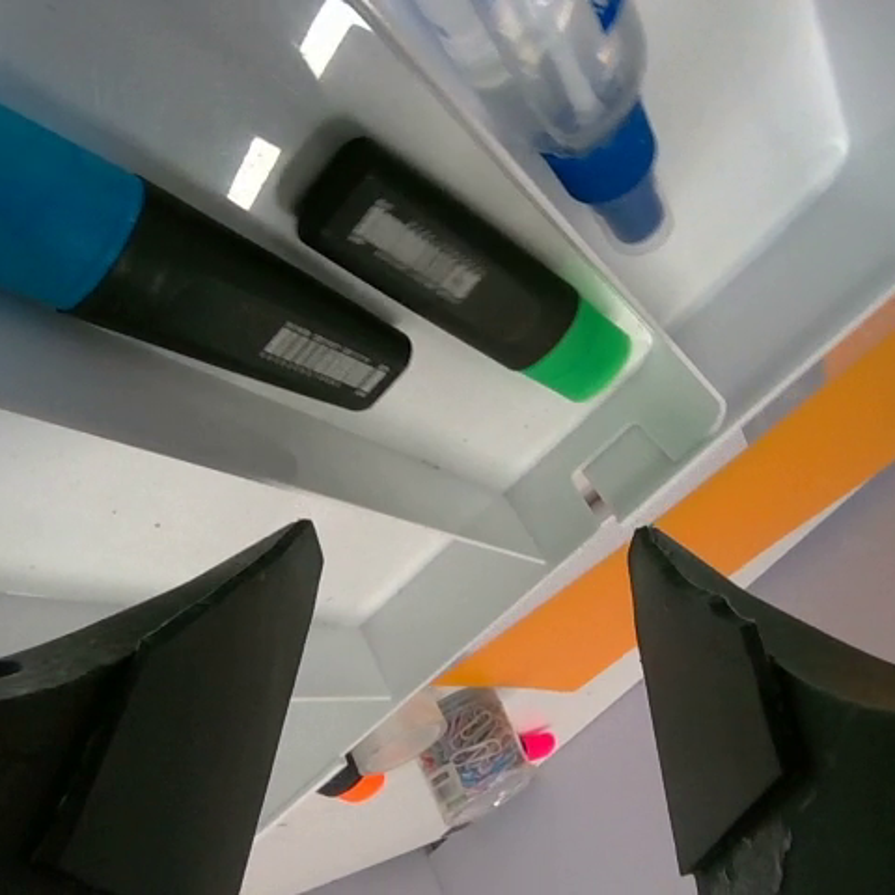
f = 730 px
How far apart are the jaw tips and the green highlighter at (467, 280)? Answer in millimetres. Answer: 56 millimetres.
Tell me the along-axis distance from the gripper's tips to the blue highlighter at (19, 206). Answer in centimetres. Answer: 1.4 centimetres.
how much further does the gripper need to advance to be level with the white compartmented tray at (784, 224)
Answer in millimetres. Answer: 123 millimetres.
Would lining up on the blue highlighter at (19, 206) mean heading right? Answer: No.
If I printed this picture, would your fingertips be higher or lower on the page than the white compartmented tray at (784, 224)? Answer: Lower.
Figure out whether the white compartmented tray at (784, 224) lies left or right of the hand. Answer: Right.
